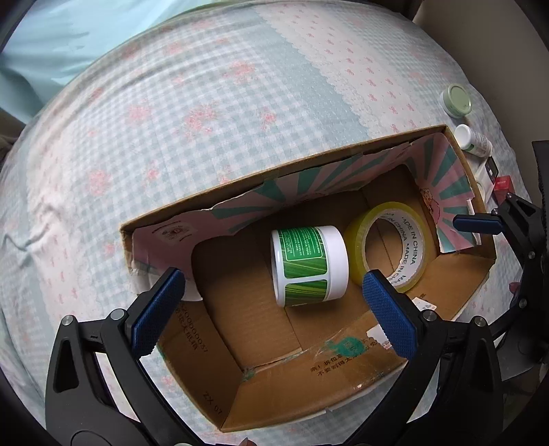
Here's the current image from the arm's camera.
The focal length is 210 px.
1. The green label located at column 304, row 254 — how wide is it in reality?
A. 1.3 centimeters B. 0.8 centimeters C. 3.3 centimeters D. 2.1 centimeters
C. 3.3 centimeters
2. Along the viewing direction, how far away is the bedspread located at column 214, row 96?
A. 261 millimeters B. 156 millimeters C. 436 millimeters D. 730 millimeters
A. 261 millimeters
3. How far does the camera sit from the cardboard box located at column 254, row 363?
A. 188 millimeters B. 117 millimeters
A. 188 millimeters
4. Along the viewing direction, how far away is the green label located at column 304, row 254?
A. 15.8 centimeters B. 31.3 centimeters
A. 15.8 centimeters
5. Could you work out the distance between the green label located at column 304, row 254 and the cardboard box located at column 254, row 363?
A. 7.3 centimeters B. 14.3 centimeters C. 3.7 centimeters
B. 14.3 centimeters
